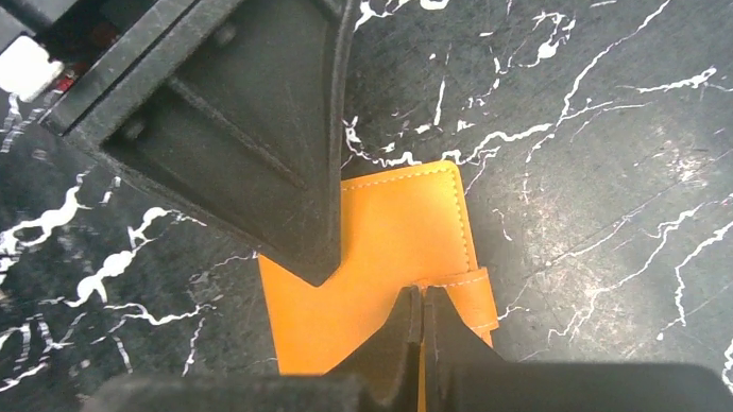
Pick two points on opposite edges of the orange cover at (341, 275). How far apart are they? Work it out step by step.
Actual size ~ 7.6 cm
Opposite edges: (265, 289), (474, 251)
Apparent size = sqrt((474 - 265)**2 + (289 - 251)**2) = 212 px
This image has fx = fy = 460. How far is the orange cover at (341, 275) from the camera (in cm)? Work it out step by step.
Depth = focal length * actual size / apparent size = 460 * 7.6 / 212 = 16.5 cm
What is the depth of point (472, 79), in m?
0.175
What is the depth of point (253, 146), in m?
0.116
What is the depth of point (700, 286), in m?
0.165
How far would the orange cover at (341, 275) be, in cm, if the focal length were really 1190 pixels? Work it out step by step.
Depth = focal length * actual size / apparent size = 1190 * 7.6 / 212 = 42.7 cm
